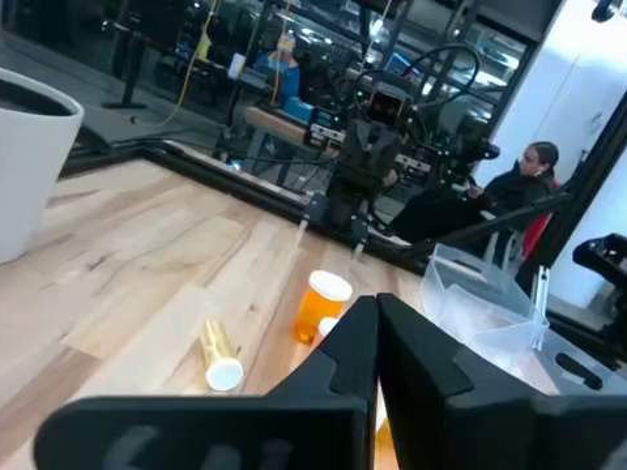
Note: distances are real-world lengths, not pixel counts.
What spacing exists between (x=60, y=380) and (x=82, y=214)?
0.26m

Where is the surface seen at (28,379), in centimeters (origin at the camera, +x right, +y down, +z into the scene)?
(-18.4, 9.3, 27.9)

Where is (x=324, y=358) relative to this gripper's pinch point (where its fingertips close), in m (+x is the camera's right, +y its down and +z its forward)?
(-0.014, 0.000, -0.039)

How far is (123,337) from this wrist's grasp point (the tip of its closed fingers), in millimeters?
299

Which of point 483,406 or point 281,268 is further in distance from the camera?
point 281,268

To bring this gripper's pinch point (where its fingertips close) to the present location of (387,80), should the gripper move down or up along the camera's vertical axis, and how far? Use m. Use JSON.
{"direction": "up", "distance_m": 0.259}

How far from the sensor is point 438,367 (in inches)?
2.57

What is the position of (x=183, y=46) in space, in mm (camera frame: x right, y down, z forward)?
(-1270, -1853, 4222)

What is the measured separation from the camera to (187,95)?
4.35 meters

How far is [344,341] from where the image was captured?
76mm

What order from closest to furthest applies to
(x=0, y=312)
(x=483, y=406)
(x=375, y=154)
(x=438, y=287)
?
(x=483, y=406)
(x=0, y=312)
(x=375, y=154)
(x=438, y=287)

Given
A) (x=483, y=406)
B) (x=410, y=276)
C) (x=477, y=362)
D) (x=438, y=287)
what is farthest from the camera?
(x=410, y=276)

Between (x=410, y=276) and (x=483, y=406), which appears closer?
(x=483, y=406)

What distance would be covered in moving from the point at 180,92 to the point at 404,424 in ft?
15.49

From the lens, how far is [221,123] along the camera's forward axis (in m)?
4.33

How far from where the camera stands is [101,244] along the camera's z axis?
1.503ft

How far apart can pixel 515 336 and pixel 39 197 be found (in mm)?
544

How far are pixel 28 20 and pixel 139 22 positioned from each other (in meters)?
1.20

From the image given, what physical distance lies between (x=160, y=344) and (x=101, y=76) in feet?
16.10

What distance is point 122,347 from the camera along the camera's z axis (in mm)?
336

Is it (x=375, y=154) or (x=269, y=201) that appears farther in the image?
(x=269, y=201)

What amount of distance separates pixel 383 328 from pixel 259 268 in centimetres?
47.5

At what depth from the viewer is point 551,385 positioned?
0.55m

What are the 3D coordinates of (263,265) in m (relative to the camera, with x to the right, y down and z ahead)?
(-0.065, 0.041, 0.562)

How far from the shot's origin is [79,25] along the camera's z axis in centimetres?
438.4

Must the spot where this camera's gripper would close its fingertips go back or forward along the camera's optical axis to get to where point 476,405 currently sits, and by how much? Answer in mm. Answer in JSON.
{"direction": "back", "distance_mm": 58}

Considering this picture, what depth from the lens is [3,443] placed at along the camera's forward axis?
0.782 ft
